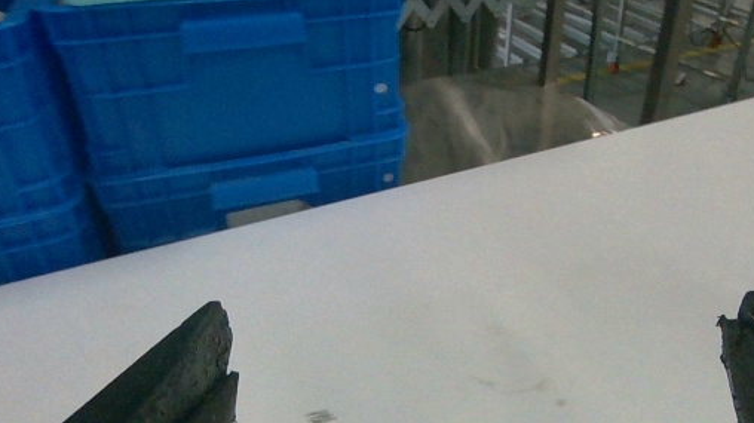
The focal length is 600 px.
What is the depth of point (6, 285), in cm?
49.7
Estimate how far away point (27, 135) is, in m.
0.472
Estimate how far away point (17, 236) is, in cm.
50.1
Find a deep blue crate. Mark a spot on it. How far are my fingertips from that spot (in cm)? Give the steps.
Where the fingertips would meet: at (483, 325), depth ~ 10.0 cm
Deep blue crate: at (198, 79), depth ~ 53.7 cm
Forward = object depth - fingertip depth = 53.7 - 10.0 = 43.7 cm
Right of the fingertips ~ -21.7 cm
Down from the fingertips ~ -12.1 cm
Distance = sqrt(forward**2 + right**2 + down**2) = sqrt(43.7**2 + (-21.7)**2 + (-12.1)**2) = 50.3 cm
